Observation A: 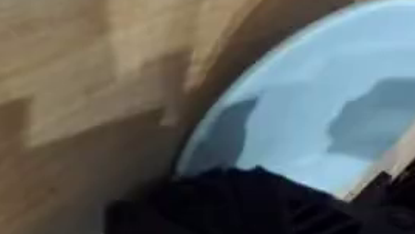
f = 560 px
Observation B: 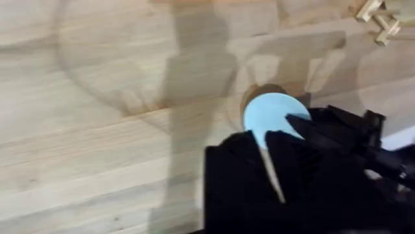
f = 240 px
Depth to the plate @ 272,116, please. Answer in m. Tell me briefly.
Relative to the camera, the plate @ 272,116 sits at a depth of 0.421 meters.

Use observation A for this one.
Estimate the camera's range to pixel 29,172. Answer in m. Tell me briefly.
The estimated depth of pixel 29,172 from the camera is 0.131 meters.

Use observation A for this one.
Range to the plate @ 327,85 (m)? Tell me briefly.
Seen from the camera, the plate @ 327,85 lies at a depth of 0.205 meters.

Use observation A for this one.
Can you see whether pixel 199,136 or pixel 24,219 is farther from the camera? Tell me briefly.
When pixel 199,136 and pixel 24,219 are compared by camera distance, the farther is pixel 199,136.

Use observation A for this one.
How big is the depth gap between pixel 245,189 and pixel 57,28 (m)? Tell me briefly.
Compared with pixel 57,28, pixel 245,189 is farther from the lens by 0.066 meters.

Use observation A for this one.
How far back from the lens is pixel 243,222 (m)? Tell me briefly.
Measured from the camera, pixel 243,222 is 0.167 meters away.

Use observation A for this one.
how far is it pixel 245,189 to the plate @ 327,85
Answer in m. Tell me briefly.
A straight line from pixel 245,189 to the plate @ 327,85 would be 0.051 meters long.

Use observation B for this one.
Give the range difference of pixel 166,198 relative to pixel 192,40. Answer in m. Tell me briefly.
Along the optical axis, pixel 166,198 is offset behind pixel 192,40 by 0.101 meters.

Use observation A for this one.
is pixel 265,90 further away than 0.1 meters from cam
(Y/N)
Y

